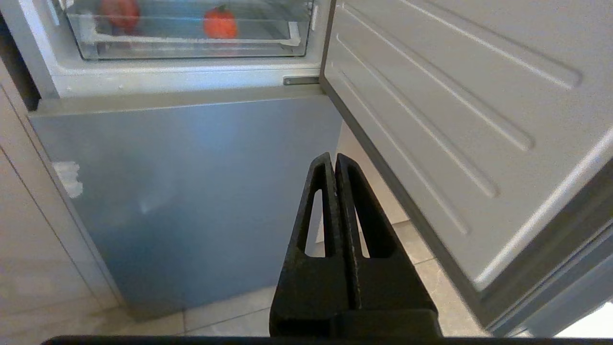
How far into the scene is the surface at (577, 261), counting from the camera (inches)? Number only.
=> 9.6
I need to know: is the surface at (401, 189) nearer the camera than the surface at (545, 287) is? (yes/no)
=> No.
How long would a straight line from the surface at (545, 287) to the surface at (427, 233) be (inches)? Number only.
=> 5.3
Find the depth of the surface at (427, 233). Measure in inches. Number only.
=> 15.3
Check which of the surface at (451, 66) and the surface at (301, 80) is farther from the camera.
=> surface at (301, 80)
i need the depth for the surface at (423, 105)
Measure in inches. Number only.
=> 15.0
